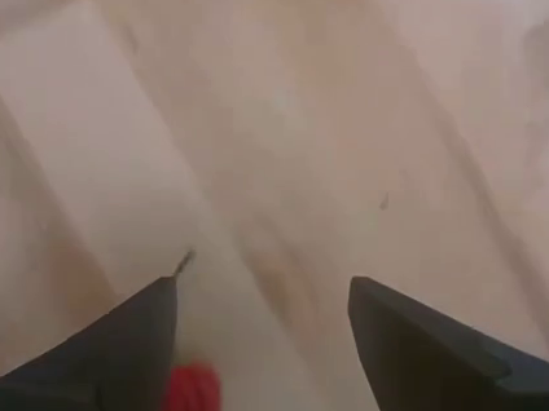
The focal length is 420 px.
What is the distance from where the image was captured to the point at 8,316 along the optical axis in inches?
4.70

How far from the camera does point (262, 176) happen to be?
144mm

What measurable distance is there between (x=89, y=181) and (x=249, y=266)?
2.32 inches

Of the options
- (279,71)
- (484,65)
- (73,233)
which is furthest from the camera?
(484,65)

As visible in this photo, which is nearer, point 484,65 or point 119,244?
point 119,244

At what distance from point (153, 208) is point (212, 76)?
4.9 centimetres

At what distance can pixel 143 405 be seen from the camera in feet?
0.242

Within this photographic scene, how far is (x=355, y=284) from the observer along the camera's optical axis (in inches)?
4.20

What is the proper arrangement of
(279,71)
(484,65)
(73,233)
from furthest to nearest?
(484,65) → (279,71) → (73,233)

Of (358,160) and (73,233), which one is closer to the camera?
(73,233)

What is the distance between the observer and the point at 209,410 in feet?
0.408

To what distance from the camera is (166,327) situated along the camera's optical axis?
88mm

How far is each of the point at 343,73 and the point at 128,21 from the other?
77 mm

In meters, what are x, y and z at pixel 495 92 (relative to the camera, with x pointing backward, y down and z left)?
(-0.172, -0.043, -0.084)

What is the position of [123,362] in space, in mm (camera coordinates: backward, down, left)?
(-63, 25, 24)

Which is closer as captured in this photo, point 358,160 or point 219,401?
point 219,401

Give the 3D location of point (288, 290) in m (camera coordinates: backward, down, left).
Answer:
(-0.143, 0.029, -0.004)

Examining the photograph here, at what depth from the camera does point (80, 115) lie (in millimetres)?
130

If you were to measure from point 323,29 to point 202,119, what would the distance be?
5.6 centimetres

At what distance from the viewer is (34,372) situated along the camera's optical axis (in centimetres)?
5.5

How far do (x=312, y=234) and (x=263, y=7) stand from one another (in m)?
0.082

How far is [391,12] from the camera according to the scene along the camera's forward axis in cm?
16.3

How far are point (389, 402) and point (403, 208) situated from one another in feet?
0.271
